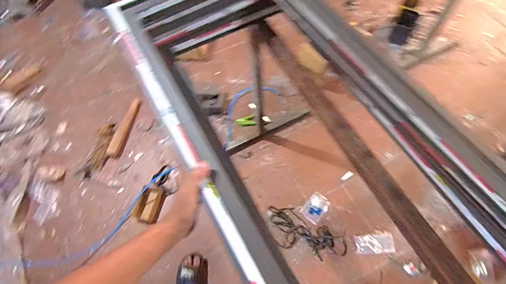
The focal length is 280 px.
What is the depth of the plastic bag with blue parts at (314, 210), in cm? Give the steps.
Opposite edges: (324, 196), (306, 219)
True size: about 14.8 cm
Apparent size = sqrt((324 - 306)^2 + (219 - 196)^2) = 29 px
Distance from the camera = focal length * true size / apparent size = 280 * 14.8 / 29 = 142.9 cm
